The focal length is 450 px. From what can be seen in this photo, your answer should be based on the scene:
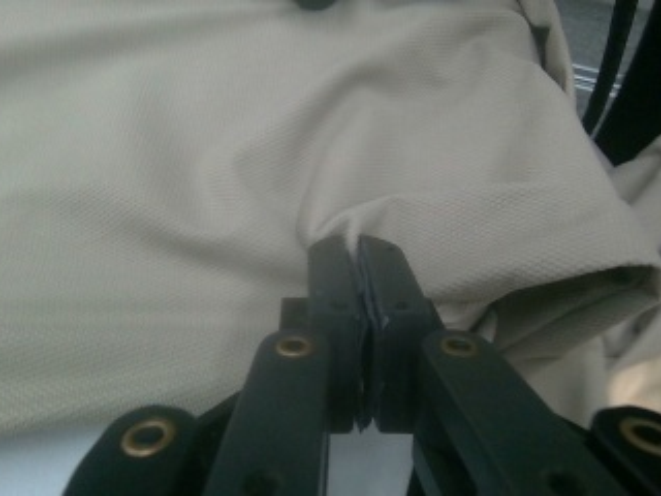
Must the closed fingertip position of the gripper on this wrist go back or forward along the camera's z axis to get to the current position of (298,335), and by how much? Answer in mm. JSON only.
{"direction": "back", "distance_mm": 41}

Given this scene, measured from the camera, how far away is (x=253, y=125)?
0.440 feet

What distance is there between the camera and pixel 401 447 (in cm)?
9.1

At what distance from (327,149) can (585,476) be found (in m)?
0.105

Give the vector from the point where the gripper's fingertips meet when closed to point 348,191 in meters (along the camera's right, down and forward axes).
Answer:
(0.001, -0.023, 0.010)

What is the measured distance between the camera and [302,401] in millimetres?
60

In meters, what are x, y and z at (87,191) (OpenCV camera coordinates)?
(-0.060, -0.014, 0.107)

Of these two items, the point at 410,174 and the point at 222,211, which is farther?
the point at 410,174

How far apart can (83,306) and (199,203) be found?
0.036 metres

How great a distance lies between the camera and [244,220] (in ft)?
0.356

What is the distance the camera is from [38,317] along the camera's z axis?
91 mm

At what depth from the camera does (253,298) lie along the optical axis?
103 millimetres

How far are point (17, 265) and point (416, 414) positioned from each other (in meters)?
0.090

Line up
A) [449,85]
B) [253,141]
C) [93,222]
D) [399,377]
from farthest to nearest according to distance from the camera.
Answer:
[449,85] > [253,141] > [93,222] > [399,377]

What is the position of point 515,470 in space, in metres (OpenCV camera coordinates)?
(0.020, 0.024, 0.049)

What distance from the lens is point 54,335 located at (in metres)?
0.089

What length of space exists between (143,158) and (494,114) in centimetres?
11.3

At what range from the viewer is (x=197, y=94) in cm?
14.4

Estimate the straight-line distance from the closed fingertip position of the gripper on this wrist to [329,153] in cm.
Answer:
4.1

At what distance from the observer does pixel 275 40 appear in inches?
6.42

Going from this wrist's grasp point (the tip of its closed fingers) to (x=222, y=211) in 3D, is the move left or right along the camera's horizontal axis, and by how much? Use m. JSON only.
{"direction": "left", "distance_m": 0.031}

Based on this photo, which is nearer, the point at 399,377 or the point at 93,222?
the point at 399,377

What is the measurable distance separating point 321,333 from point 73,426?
5.3 cm

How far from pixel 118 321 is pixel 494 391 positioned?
7.5 cm

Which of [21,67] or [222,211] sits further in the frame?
[21,67]

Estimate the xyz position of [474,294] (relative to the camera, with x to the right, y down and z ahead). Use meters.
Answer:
(0.032, 0.010, 0.103)

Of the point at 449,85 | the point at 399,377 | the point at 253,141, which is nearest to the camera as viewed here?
the point at 399,377
